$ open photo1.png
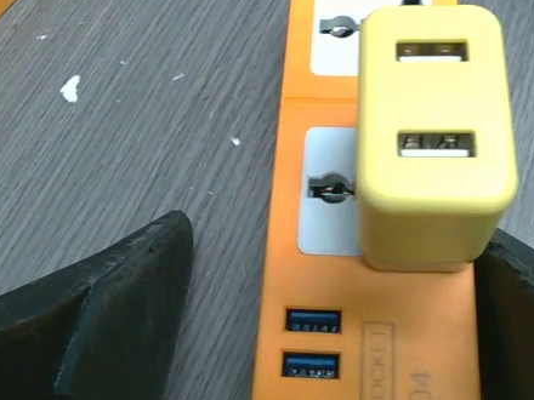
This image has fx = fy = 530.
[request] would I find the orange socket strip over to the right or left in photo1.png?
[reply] right
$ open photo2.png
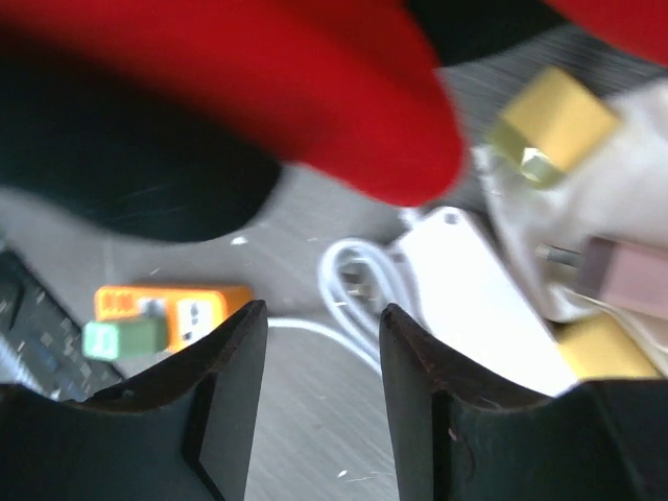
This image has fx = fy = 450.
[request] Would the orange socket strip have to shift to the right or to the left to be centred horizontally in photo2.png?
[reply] right
